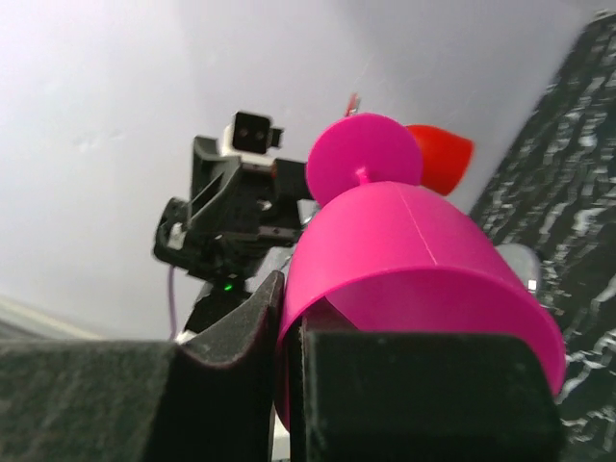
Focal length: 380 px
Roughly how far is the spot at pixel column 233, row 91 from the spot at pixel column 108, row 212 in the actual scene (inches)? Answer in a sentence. distance from the spot at pixel column 233, row 91 to the spot at pixel column 108, row 212 is roughly 13.2 in
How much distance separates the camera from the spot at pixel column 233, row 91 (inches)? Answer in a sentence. The camera sees the spot at pixel column 233, row 91 at a depth of 27.2 in.
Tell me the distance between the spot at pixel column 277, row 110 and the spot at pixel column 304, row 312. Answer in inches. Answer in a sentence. The distance from the spot at pixel column 277, row 110 to the spot at pixel column 304, row 312 is 26.0 in.
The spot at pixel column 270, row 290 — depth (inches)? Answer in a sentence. The scene depth at the spot at pixel column 270, row 290 is 4.6 in.
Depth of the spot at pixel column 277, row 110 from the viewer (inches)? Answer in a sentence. The range from the camera to the spot at pixel column 277, row 110 is 27.8 in.
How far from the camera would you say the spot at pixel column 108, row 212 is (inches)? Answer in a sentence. From where the picture was taken, the spot at pixel column 108, row 212 is about 28.9 in away.
